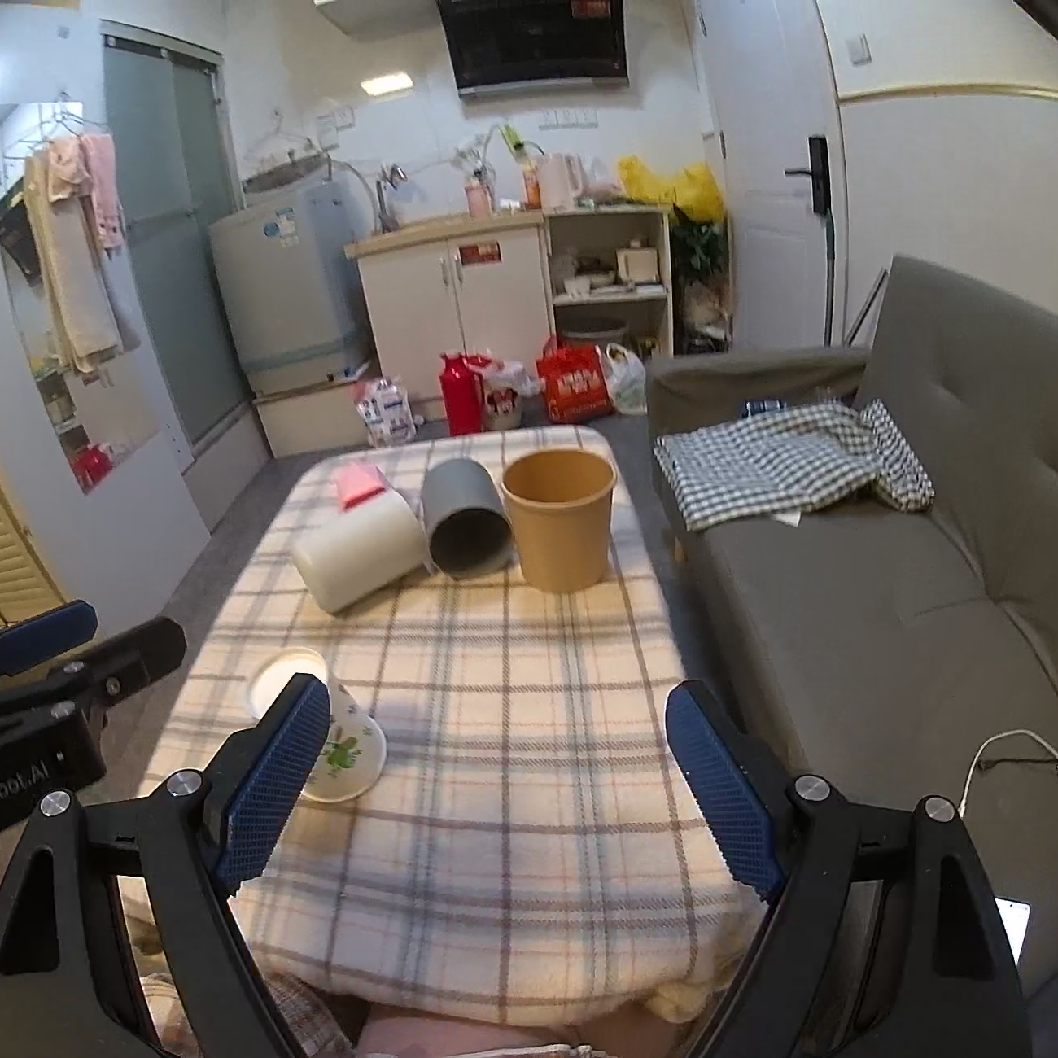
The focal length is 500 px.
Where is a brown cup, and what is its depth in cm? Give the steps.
Pixel: (556, 490)
Endpoints: (559, 448), (559, 593)
Size in pixels = 593 - 448 = 145 px
Real size ≈ 11.8 cm
Distance from the camera = focal length * real size / size in pixels = 500 * 11.8 / 145 = 40.7 cm
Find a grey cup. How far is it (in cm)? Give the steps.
Pixel: (469, 538)
Endpoints: (452, 459), (477, 576)
Size in pixels = sqrt((477 - 452)^2 + (576 - 459)^2) = 120 px
Real size ≈ 10.6 cm
Distance from the camera = focal length * real size / size in pixels = 500 * 10.6 / 120 = 44.2 cm
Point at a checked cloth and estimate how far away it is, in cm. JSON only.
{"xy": [809, 456], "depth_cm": 76.9}
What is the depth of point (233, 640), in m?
0.395
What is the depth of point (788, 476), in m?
0.773
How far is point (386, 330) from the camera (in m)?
1.804
